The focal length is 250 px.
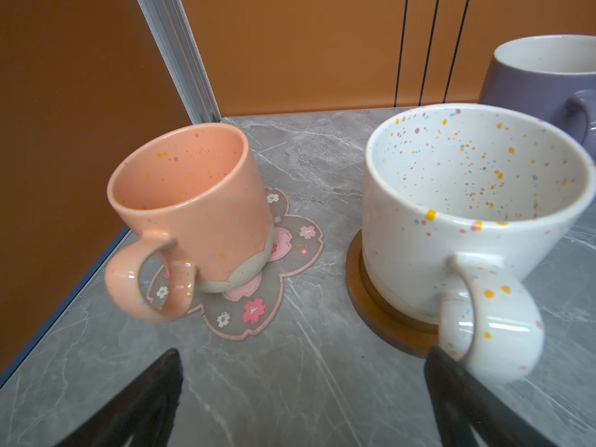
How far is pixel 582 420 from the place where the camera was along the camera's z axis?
4.90 inches

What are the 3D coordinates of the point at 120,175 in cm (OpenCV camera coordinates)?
(-11.5, -2.9, 16.5)

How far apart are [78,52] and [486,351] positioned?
422 millimetres

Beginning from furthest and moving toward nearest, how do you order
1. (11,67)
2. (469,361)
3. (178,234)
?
(11,67) > (178,234) > (469,361)

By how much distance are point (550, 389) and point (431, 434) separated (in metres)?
0.070

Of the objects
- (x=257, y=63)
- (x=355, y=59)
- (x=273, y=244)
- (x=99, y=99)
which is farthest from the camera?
(x=257, y=63)

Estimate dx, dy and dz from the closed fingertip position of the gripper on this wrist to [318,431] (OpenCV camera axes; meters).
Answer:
(0.010, 0.057, 0.044)

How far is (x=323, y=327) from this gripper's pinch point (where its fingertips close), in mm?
85

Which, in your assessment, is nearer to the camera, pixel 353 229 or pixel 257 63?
pixel 353 229

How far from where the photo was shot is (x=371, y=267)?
0.495 ft

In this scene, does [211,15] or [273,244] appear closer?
[273,244]

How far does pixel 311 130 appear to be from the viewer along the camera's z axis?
36.4 centimetres

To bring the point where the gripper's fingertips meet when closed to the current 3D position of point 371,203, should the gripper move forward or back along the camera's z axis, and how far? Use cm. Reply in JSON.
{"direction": "forward", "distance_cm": 2.8}

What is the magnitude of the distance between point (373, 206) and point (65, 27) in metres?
0.369

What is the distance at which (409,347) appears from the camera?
0.494 ft

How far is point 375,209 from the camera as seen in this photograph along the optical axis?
121 millimetres

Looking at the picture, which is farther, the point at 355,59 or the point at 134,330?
the point at 355,59

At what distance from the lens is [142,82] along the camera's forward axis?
360 millimetres

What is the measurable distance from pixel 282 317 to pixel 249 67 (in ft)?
1.293

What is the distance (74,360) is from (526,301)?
0.271m

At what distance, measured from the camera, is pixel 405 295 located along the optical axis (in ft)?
0.444

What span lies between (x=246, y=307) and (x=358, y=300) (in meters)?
0.085

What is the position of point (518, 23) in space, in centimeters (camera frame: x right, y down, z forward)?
(28.4, -24.0, 31.1)

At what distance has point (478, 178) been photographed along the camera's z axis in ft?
0.503

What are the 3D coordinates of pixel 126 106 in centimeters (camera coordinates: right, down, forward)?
(-22.9, -14.7, 33.8)

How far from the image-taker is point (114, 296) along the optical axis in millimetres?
122

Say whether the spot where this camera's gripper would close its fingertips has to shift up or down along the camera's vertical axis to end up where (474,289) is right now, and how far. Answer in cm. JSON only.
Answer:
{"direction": "up", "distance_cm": 2.9}
